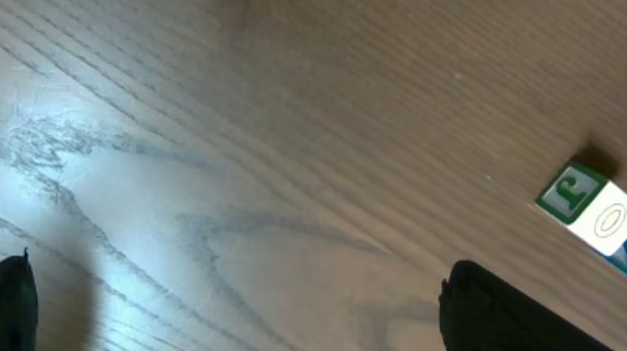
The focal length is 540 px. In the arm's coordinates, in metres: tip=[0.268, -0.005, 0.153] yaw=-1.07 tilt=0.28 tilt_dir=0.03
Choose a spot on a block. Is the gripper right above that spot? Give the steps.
Block: at (588, 204)
Going straight down, the gripper lands at: (194, 99)
Gap right in the image ≈ 0.190 m
Gap up in the image ≈ -0.048 m
Image right, in the arm's axes = (cos(yaw), sin(yaw)) = (cos(-1.07), sin(-1.07)) = (0.480, -0.877)
Image up, in the arm's axes = (-sin(yaw), cos(yaw)) = (0.877, 0.480)
Move = gap right × image right + gap up × image up = 0.190 × (0.480, -0.877) + (-0.048) × (0.877, 0.480) = (0.049, -0.190) m
Goal = tip + move = (0.268, -0.005) + (0.049, -0.190) = (0.317, -0.195) m
Distance to move = √(0.049² + (-0.190)²) = 0.196 m
Lined up (within 0.02 m)? 0.196 ≥ 0.02, so no
